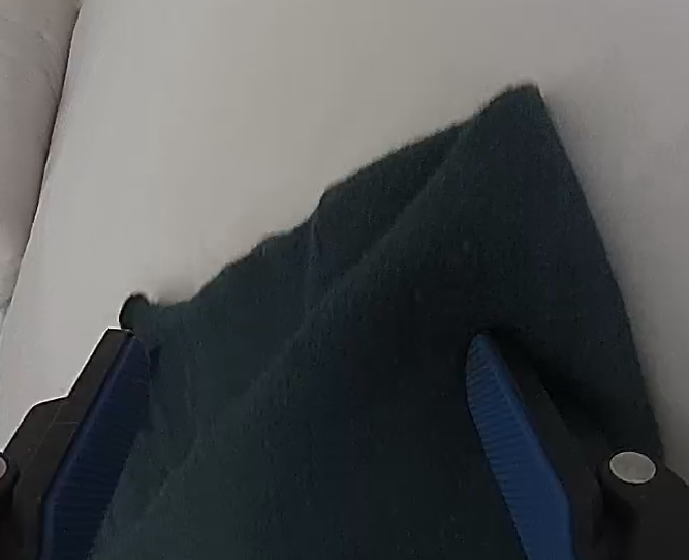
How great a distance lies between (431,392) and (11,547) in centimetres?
9.2

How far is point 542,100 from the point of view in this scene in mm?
122

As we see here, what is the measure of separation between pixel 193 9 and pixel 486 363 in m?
0.325

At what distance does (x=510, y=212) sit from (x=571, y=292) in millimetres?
21

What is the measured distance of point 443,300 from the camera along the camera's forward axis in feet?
0.440

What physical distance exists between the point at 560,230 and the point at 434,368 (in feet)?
0.134

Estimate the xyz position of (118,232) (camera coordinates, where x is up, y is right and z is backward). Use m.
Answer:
(0.029, -0.154, -0.414)

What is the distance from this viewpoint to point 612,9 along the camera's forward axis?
0.108 metres

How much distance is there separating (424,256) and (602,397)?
0.167 ft

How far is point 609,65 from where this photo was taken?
10.9 cm

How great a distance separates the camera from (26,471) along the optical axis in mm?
78

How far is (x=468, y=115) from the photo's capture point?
0.141 m

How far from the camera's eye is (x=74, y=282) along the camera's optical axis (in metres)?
0.524

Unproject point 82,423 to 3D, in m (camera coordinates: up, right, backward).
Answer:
(-0.023, -0.039, -0.089)

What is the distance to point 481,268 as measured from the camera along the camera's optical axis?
12.8cm

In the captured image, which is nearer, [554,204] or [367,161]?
[554,204]

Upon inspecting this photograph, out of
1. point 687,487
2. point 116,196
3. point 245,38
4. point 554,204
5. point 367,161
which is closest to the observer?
point 687,487

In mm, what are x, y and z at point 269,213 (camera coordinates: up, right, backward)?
(23, -26, -222)

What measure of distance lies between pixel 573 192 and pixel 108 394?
9.0cm

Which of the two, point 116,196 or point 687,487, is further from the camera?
point 116,196

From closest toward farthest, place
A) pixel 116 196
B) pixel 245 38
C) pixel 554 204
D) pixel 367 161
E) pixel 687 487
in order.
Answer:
pixel 687 487 < pixel 554 204 < pixel 367 161 < pixel 245 38 < pixel 116 196

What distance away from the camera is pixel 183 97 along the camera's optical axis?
1.105ft

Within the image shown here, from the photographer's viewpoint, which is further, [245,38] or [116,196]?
[116,196]
